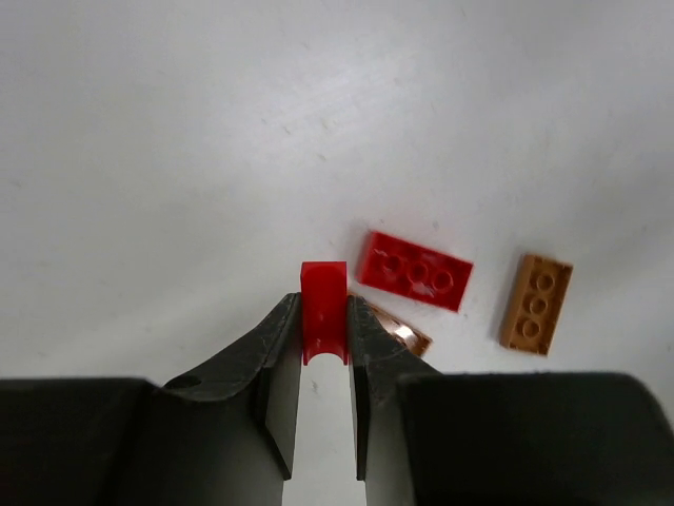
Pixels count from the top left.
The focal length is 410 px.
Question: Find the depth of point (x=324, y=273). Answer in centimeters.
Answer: It's 14.2 cm away.

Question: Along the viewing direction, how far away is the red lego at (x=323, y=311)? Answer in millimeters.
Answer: It's 143 mm away.

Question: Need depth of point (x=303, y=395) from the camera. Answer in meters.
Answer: About 0.258 m from the camera.

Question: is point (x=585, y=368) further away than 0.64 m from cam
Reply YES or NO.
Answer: NO

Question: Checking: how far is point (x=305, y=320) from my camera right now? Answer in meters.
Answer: That's 0.144 m.

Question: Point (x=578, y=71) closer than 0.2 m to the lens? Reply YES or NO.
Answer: NO

